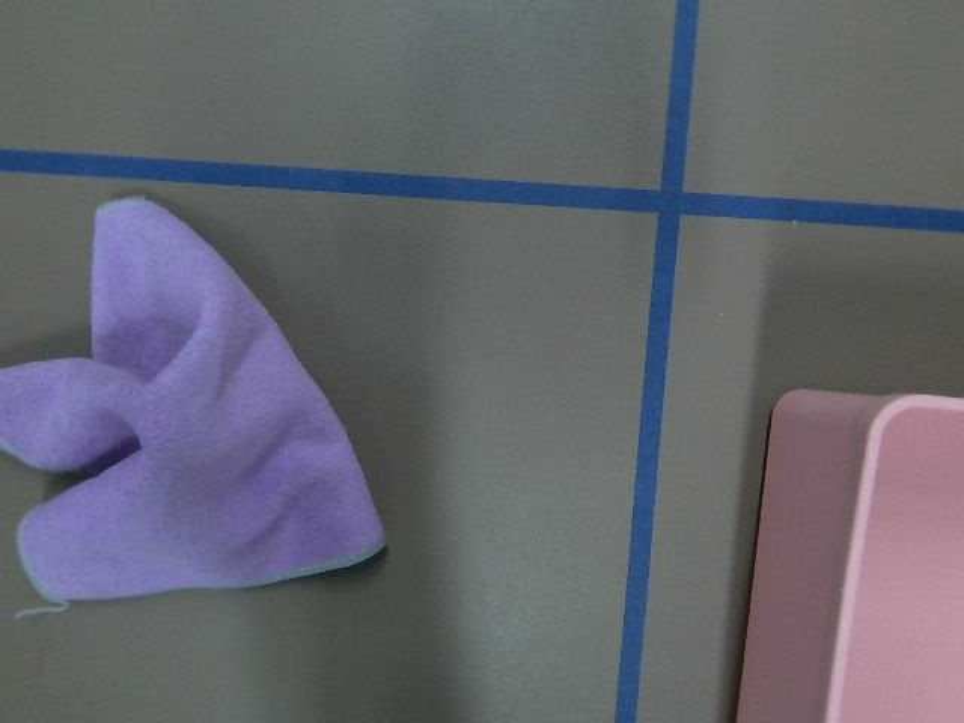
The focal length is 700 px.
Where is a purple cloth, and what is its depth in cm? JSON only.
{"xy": [235, 488], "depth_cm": 28.8}
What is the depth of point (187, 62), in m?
0.318
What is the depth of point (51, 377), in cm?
29.3
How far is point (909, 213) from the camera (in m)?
0.313
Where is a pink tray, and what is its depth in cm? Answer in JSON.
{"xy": [868, 646], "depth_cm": 32.5}
